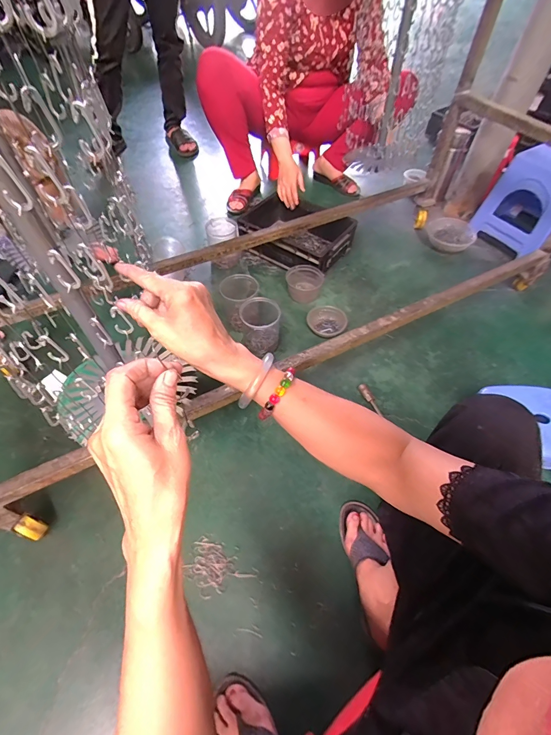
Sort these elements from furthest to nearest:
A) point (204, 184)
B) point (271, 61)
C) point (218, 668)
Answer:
1. point (204, 184)
2. point (271, 61)
3. point (218, 668)

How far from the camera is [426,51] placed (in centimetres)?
78.5

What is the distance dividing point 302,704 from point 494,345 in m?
0.96

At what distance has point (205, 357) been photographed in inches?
12.94

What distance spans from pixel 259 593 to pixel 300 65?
1.57 metres

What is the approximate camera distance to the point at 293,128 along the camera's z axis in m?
1.49

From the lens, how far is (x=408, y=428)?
0.87 meters

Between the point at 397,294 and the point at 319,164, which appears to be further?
the point at 319,164

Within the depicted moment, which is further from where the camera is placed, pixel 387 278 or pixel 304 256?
pixel 387 278

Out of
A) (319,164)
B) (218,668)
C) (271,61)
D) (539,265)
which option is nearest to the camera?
(218,668)

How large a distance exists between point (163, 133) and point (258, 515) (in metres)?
1.89

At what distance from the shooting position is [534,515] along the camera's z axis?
230mm

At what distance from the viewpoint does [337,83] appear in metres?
1.26

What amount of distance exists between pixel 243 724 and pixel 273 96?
160.4 cm

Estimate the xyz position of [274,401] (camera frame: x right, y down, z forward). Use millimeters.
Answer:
(-1, 34, 344)

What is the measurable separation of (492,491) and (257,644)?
547 millimetres

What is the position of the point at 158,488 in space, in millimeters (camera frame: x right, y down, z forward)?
(-78, 81, 232)

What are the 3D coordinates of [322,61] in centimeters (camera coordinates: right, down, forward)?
(16.1, -105.3, 119.1)

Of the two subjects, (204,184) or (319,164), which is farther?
(204,184)

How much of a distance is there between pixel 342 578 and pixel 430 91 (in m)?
1.15

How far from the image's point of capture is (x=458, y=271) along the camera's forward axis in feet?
4.14

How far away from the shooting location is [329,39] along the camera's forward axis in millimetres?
1149

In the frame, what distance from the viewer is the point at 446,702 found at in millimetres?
214
